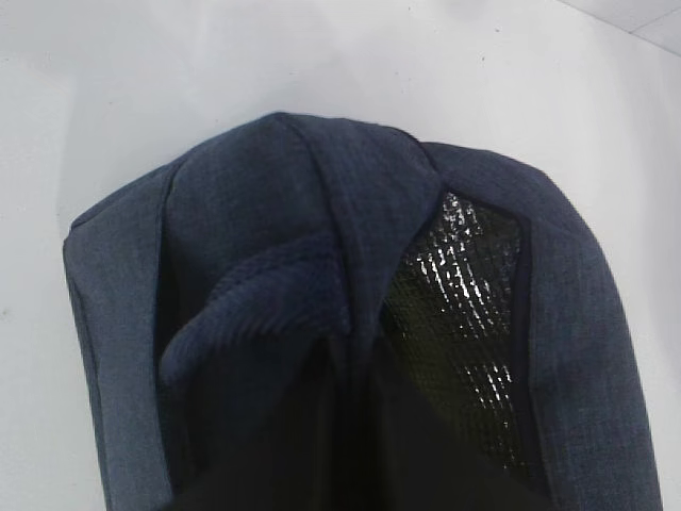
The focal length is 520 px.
From the camera's viewpoint, is the surface at (196, 100) closer in than the surface at (394, 375)? (yes/no) No
What distance is the surface at (56, 495) from the camera at? Tell me briefly. Roughly 245 mm.
Tell me the distance between the camera and the surface at (6, 170). Tell me briefly. I'd estimate 255 mm.
I want the one farther from the camera, the surface at (647, 257) or the surface at (181, 32). Tell me briefly. I'd go with the surface at (647, 257).
the depth at the surface at (319, 44)? Tell me briefly. Around 346 mm.
